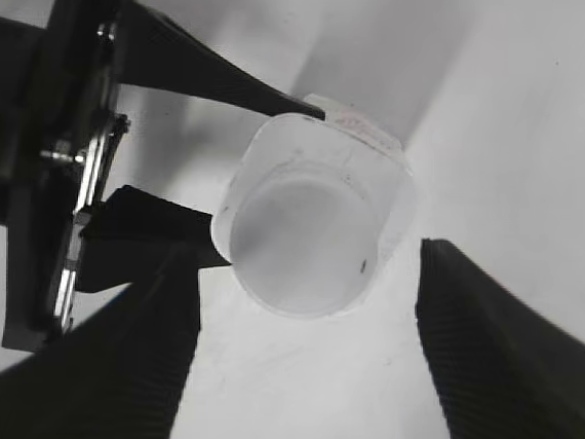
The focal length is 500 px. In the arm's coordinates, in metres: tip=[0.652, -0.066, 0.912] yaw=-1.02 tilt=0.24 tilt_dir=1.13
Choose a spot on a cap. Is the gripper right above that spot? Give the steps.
Cap: at (301, 243)
Where the gripper would land: (313, 262)
Offset right in the image ≈ -0.004 m
Offset up in the image ≈ 0.006 m
Image right, in the arm's axes = (cos(yaw), sin(yaw)) = (cos(-1.02), sin(-1.02)) = (0.523, -0.852)
Image up, in the arm's axes = (-sin(yaw), cos(yaw)) = (0.852, 0.523)
Move = offset right × image right + offset up × image up = -0.004 × (0.523, -0.852) + 0.006 × (0.852, 0.523) = (0.003, 0.007) m
Goal = tip + move = (0.652, -0.066) + (0.003, 0.007) = (0.655, -0.059) m
Length of the move = √(0.003² + 0.007²) = 0.008 m
Lined up (within 0.02 m)? 0.008 < 0.02, so yes
